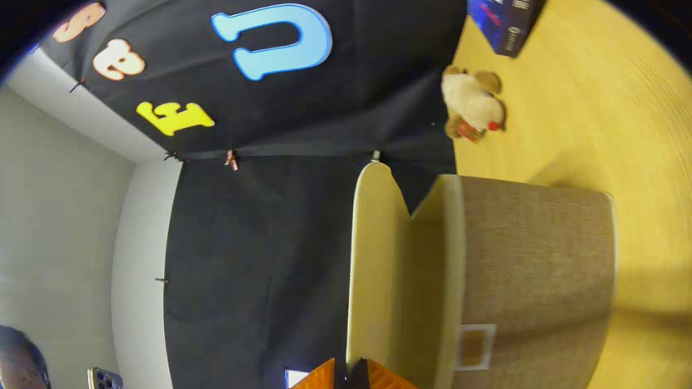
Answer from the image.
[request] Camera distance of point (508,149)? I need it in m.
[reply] 0.407
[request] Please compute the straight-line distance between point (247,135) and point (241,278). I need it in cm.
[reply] 77.9
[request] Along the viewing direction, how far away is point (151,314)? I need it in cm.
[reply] 142.4
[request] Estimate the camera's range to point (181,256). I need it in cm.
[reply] 131.2
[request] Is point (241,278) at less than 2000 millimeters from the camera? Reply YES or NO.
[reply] YES
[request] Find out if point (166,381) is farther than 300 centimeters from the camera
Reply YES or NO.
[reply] NO
